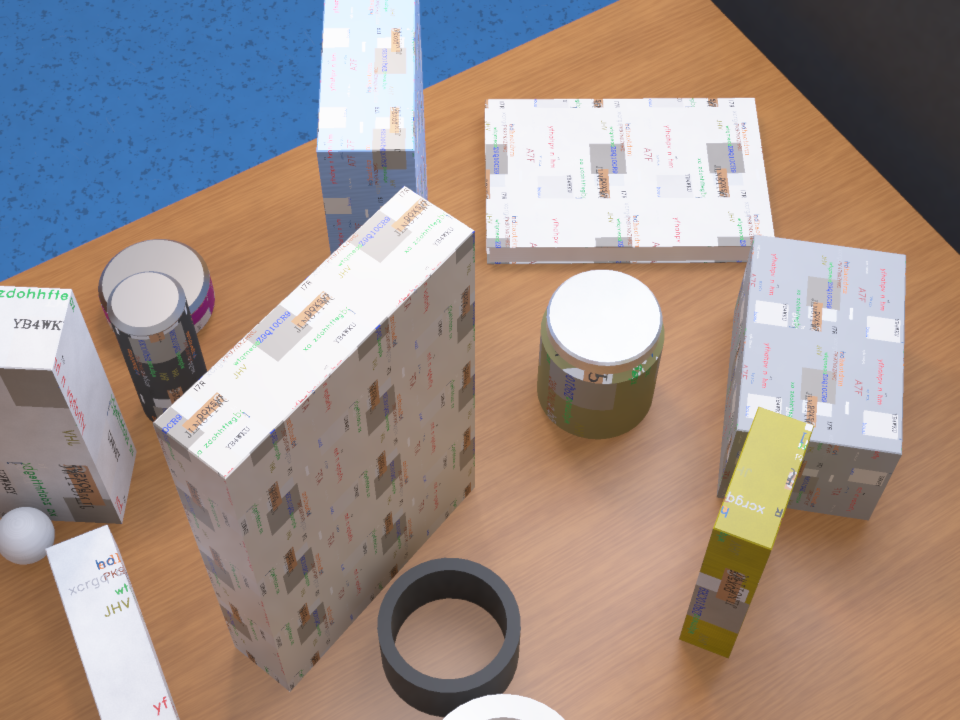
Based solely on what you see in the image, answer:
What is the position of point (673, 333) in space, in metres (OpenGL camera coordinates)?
(0.150, 0.021, -1.150)

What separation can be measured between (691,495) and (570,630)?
0.453ft

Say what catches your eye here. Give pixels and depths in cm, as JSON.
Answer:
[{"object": "jar", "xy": [599, 354], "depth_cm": 101.5}, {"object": "box", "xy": [333, 436], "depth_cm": 81.6}]

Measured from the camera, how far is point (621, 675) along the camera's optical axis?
3.287 feet

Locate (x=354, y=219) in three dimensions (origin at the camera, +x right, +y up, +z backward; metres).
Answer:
(-0.077, 0.086, -0.913)

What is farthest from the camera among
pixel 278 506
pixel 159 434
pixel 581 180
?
pixel 581 180

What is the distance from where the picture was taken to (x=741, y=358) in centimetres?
103.3

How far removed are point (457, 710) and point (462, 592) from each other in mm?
102

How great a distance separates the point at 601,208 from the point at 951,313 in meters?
0.286

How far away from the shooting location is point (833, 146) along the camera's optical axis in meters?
1.251

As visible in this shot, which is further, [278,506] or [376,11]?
[376,11]

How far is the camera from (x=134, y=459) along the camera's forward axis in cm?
108.7

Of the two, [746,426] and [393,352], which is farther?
[746,426]

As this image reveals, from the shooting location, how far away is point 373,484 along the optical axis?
2.974 ft

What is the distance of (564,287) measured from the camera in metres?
1.045

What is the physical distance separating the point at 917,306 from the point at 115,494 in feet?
2.053

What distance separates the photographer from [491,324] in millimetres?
1154

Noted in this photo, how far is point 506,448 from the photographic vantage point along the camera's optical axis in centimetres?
109.5
